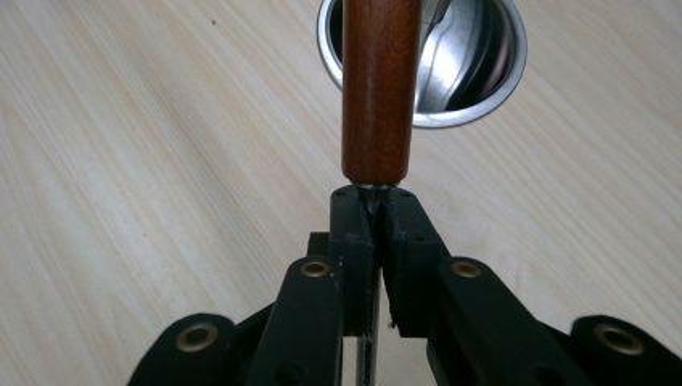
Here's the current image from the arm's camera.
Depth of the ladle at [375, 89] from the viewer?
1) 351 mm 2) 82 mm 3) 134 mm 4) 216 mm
2)
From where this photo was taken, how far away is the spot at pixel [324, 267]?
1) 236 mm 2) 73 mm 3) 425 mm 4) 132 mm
2)
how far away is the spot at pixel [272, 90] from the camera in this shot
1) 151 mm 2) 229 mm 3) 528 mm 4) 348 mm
2)
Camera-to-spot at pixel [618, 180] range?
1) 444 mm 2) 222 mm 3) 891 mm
2)
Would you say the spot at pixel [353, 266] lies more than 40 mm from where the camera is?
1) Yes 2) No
1)
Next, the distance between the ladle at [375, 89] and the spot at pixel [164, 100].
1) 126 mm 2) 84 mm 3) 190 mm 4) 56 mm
3)
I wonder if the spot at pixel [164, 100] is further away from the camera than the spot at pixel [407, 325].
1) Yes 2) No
1)
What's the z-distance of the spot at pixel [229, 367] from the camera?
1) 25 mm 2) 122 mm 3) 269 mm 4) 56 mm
4)
